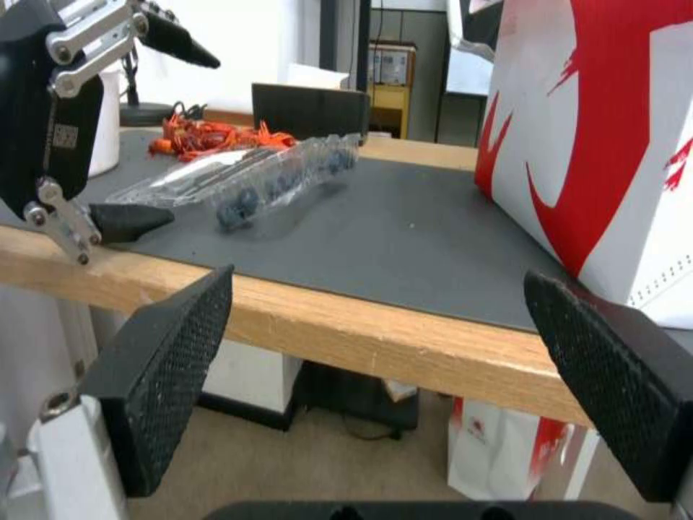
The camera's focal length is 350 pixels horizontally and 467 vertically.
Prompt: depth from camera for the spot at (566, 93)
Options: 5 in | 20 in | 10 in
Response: 10 in

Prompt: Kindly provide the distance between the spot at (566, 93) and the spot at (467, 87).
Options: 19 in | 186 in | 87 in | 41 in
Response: 87 in

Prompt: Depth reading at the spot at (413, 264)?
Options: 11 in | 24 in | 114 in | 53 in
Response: 11 in

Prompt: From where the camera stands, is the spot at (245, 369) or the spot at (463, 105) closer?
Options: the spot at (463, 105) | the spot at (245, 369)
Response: the spot at (245, 369)

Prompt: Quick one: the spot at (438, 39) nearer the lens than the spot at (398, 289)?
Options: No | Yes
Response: No

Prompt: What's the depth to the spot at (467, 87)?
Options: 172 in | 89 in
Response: 89 in

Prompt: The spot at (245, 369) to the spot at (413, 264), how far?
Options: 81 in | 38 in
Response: 38 in

